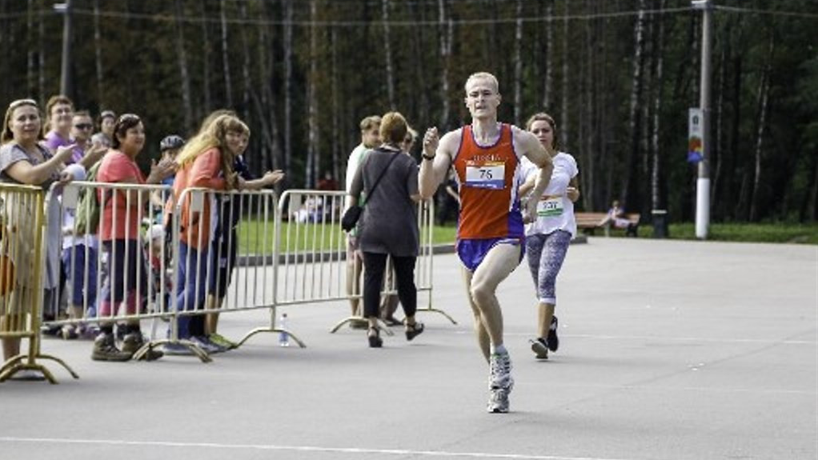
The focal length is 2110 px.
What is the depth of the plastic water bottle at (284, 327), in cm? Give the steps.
Opposite edges: (284, 312), (284, 347)
Actual size ≈ 29.2 cm
Size in pixels = 347 - 312 = 35 px
Distance = focal length * actual size / size in pixels = 2110 * 29.2 / 35 = 1760.3 cm
